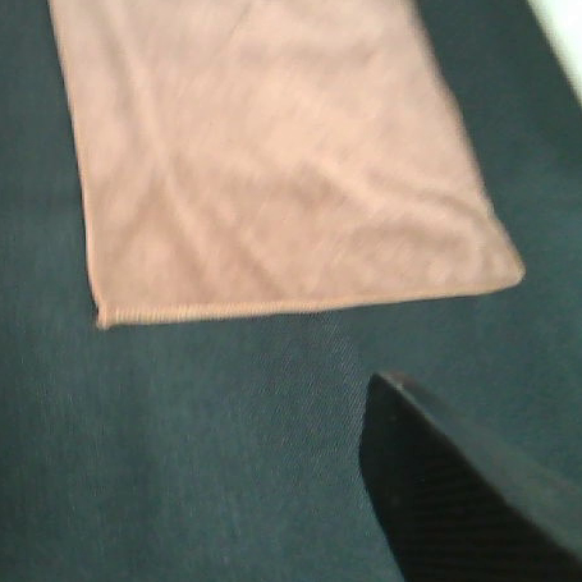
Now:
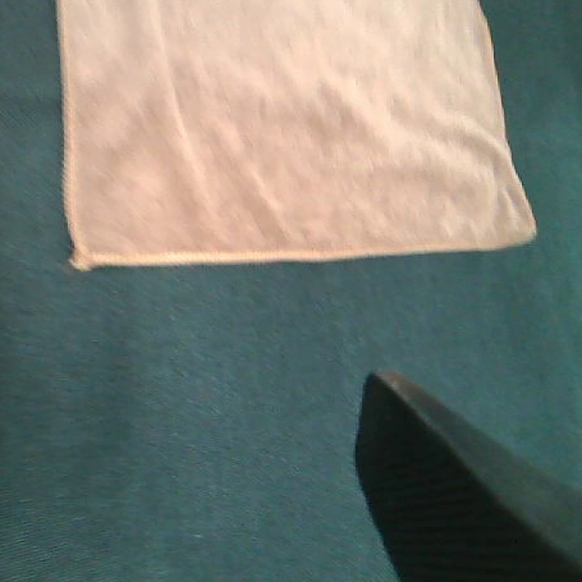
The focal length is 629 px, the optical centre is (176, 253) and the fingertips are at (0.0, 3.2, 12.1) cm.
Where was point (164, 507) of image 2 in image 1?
[193, 533]
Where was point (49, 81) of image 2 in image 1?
[69, 178]
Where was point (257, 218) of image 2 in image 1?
[255, 276]
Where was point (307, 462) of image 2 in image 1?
[322, 492]
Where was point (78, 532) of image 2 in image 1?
[115, 554]
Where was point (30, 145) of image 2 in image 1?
[57, 229]
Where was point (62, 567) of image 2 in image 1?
out of view
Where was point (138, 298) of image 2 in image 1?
[156, 348]
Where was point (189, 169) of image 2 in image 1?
[191, 240]
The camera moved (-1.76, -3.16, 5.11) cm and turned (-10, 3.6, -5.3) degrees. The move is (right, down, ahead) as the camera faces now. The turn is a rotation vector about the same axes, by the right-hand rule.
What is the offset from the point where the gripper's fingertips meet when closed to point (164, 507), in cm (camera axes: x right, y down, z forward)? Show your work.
In image 1: (193, 533)
Lens distortion: small
With the camera's turn undone = (193, 533) rotated by (10, -3.6, 5.3) degrees = (134, 409)
Shift in y = 409 − 507 = -98 px
Pixels from centre = 409 − 253 = 156 px
Depth = (focal length × move down − pixels from centre × move ahead) ÷ shift = (629 × (-3.16) − 156 × 5.11) ÷ (-98) = (-1987.64 − 797.16) ÷ (-98) = -2784.8 ÷ (-98) = 28.4 cm
Right of the camera = (x − centre x) × depth ÷ focal length = (164 − 176) × 28.4 ÷ 629 = -0.5 cm
Down from the camera = (y − centre y) × depth ÷ focal length = (507 − 253) × 28.4 ÷ 629 = 11.5 cm
Offset = (right, down, depth) − fingertips = (-0.5, 11.5, 28.4) − (0.0, 3.2, 12.1) = (-0.5, 8.3, 16.3) cm
Would closing now pinch that exact spot? no
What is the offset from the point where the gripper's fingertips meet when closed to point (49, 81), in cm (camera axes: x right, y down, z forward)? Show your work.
In image 1: (69, 178)
Lens distortion: small
With the camera's turn undone = (69, 178) rotated by (10, -3.6, 5.3) degrees = (36, 49)
Shift in y = 49 − 81 = -32 px
Pixels from centre = 49 − 253 = -204 px
Depth = (focal length × move down − pixels from centre × move ahead) ÷ shift = (629 × (-3.16) − (-204) × 5.11) ÷ (-32) = (-1987.64 − (-1042.44)) ÷ (-32) = -945.2 ÷ (-32) = 29.5 cm
Right of the camera = (x − centre x) × depth ÷ focal length = (49 − 176) × 29.5 ÷ 629 = -6.0 cm
Down from the camera = (y − centre y) × depth ÷ focal length = (81 − 253) × 29.5 ÷ 629 = -8.1 cm
Offset = (right, down, depth) − fingertips = (-6.0, -8.1, 29.5) − (0.0, 3.2, 12.1) = (-6.0, -11.3, 17.4) cm
Would closing now pinch that exact spot? no
